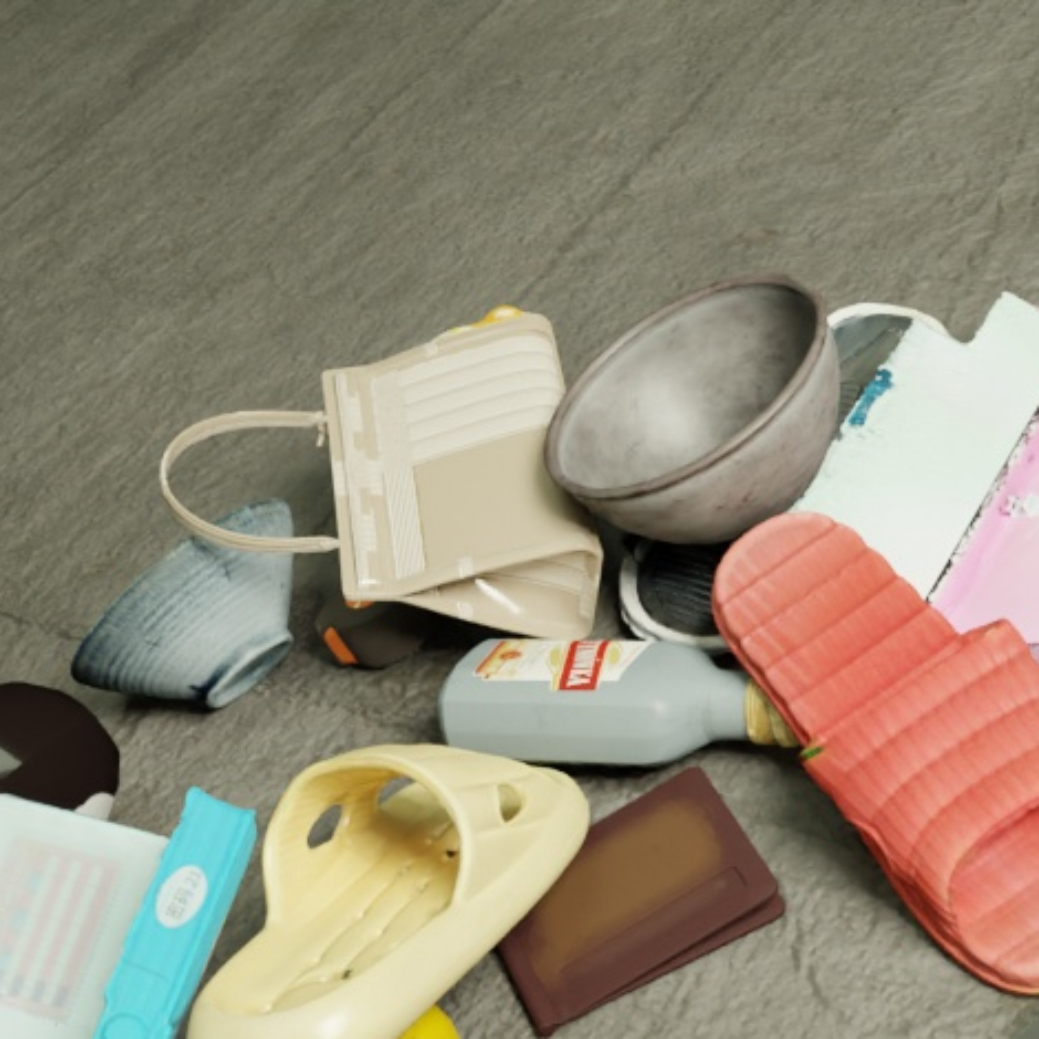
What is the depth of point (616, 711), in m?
0.891
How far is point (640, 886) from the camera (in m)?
0.852
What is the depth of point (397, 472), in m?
0.946
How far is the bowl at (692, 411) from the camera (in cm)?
92.7
